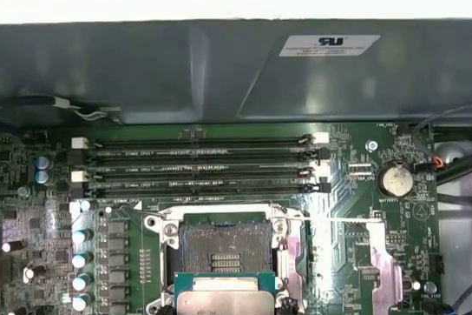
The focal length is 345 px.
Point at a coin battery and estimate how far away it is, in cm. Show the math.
Pixel: (396, 180)
Endpoints: (376, 179), (413, 179)
Size in the image = 413 - 376 = 37 px
Physical size ~ 2.4 cm
Depth = focal length * physical size / size in the image = 345 * 2.4 / 37 = 22.4 cm
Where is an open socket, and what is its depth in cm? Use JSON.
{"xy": [218, 236], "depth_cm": 22.1}
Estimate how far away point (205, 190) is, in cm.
22.4
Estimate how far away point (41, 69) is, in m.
0.14
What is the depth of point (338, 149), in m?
0.23
